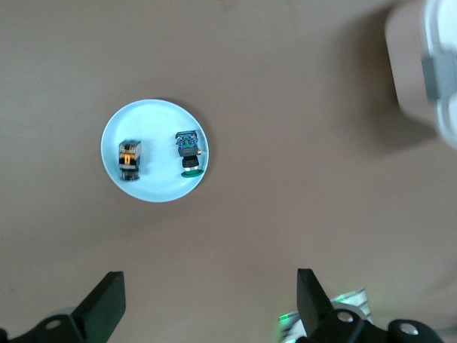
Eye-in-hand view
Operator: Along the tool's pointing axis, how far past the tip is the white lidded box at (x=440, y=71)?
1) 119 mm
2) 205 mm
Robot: 2)
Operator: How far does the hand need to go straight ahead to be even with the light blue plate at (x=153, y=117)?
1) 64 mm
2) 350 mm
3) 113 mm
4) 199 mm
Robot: 2)
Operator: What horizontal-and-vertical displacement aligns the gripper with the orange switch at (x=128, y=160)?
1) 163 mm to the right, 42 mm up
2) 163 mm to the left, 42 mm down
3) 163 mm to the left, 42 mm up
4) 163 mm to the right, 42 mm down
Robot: 3)
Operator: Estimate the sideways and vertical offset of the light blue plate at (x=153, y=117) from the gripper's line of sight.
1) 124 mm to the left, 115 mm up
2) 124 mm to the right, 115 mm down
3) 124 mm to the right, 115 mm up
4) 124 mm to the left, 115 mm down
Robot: 1)
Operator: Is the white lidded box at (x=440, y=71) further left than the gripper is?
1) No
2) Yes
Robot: 1)
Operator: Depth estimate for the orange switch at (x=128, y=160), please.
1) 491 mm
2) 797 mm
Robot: 1)
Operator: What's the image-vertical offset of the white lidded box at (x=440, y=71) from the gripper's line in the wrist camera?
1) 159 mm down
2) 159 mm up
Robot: 2)
